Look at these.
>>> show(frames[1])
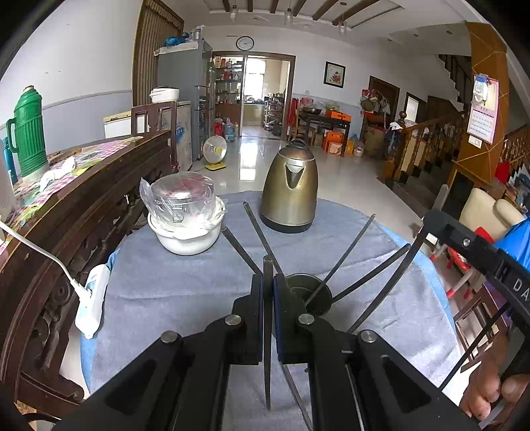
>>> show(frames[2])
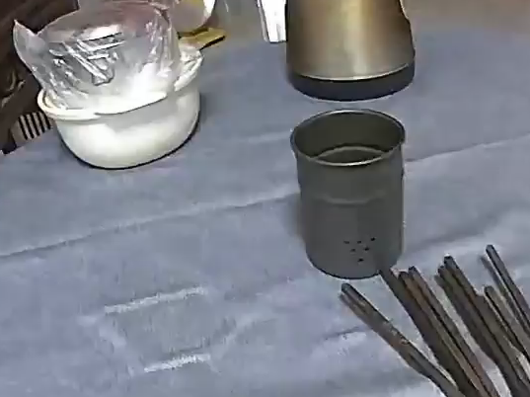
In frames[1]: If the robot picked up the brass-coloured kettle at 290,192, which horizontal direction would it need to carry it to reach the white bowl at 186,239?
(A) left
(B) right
A
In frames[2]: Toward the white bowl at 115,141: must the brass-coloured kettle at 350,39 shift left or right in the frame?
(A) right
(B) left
B
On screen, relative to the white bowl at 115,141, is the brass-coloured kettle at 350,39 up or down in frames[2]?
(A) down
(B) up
B
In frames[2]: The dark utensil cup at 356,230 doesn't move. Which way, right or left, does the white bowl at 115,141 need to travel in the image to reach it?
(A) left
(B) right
B
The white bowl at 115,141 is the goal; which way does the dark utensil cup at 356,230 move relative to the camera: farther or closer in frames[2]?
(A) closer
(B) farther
B
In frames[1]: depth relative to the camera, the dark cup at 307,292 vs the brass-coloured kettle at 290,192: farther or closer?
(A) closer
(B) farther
A
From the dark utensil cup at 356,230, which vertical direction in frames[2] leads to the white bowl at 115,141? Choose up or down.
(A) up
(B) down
A
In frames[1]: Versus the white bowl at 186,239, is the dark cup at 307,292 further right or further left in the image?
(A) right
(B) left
A
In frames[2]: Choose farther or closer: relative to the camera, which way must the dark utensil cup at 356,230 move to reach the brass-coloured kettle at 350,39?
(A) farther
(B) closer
A
